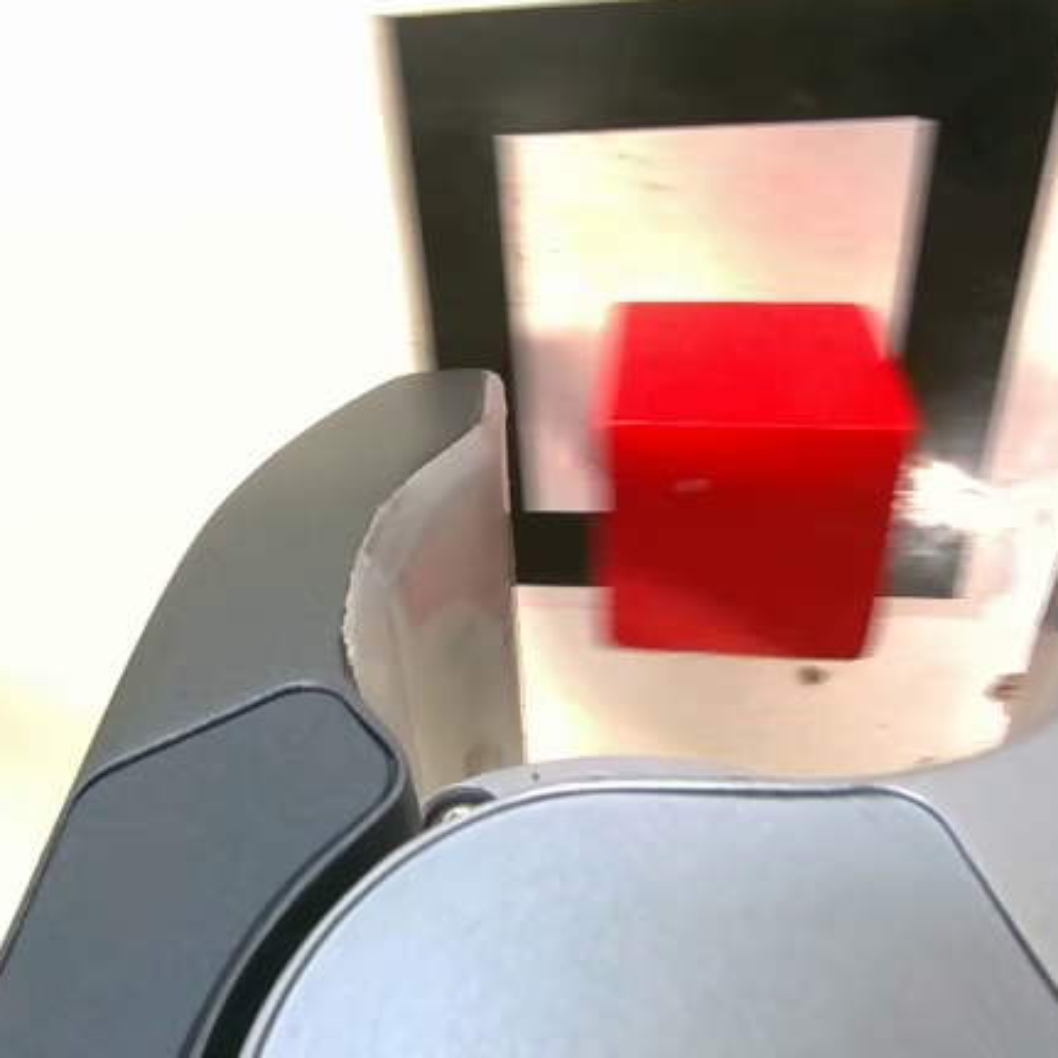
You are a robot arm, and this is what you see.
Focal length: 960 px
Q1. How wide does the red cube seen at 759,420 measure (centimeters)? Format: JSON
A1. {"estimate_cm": 3.8}

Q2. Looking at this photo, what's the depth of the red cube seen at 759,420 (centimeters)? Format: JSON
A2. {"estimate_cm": 12.7}

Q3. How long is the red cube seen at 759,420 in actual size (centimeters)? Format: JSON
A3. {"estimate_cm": 5.5}

